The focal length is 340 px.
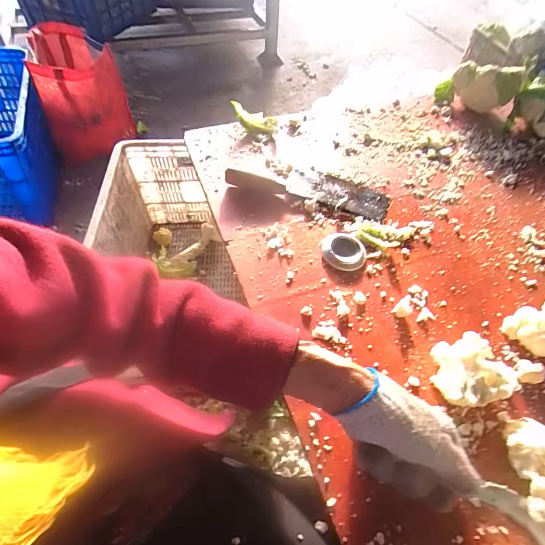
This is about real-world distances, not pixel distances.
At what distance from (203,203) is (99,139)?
0.452 m

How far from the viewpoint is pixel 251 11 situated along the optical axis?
182.5 centimetres

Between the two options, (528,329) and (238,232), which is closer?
(528,329)

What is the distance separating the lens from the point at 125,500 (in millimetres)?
286

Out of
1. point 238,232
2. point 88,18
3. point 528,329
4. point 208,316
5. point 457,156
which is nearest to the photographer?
point 208,316

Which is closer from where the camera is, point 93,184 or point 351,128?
point 351,128

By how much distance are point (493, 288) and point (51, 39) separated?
4.595 ft

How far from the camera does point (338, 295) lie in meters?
0.448

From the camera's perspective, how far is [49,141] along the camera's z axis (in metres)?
1.049

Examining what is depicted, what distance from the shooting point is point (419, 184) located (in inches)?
23.51

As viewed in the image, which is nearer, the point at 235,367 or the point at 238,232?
the point at 235,367

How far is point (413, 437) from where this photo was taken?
274 millimetres

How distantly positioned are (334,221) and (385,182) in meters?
0.142

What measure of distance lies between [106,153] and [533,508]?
4.254ft

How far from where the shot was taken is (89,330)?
25.3 centimetres

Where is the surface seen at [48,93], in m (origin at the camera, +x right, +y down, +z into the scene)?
(-0.618, -0.494, 0.951)

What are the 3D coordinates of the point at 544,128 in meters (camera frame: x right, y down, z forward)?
(0.534, -0.283, 0.675)

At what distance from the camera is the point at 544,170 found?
2.080 feet

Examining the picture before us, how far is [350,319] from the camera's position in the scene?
430 mm

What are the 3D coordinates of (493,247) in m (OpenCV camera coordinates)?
(0.331, -0.038, 0.516)

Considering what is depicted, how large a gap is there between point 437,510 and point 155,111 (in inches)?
61.34

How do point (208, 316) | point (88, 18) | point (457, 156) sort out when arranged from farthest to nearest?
1. point (88, 18)
2. point (457, 156)
3. point (208, 316)

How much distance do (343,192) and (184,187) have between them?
0.485 m
